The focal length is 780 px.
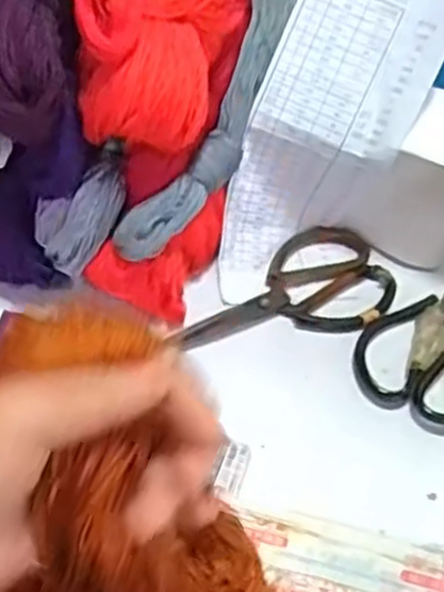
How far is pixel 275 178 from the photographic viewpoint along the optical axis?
0.669 meters

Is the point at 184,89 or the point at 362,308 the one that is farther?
the point at 362,308

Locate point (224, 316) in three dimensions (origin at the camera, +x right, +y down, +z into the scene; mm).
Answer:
(1, 17, 634)

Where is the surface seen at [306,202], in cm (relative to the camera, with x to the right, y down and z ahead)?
(7.2, -8.0, 69.8)

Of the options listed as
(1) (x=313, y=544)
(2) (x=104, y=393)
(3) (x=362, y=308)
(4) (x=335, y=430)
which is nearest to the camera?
(2) (x=104, y=393)

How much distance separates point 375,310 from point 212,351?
0.144 meters

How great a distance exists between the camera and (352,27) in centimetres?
62.9

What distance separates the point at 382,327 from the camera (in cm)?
64.4

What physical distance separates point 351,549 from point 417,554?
4.6 centimetres

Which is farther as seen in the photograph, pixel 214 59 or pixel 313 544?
pixel 214 59

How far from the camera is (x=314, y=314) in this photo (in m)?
0.646

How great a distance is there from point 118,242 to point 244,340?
0.127 m

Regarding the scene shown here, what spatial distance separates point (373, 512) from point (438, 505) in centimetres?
4.8

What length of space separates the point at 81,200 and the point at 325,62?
0.220 meters

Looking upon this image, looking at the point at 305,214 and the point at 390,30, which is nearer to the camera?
the point at 390,30

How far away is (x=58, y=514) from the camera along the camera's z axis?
270 millimetres

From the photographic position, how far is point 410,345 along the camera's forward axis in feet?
2.085

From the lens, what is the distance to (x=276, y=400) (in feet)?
1.959

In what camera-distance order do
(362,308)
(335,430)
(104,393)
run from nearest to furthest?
1. (104,393)
2. (335,430)
3. (362,308)

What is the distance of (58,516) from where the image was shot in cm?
27.1

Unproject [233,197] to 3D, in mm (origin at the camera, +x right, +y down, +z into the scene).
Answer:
(9, -80, 658)

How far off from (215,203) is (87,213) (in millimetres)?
118

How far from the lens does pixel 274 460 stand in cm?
56.8
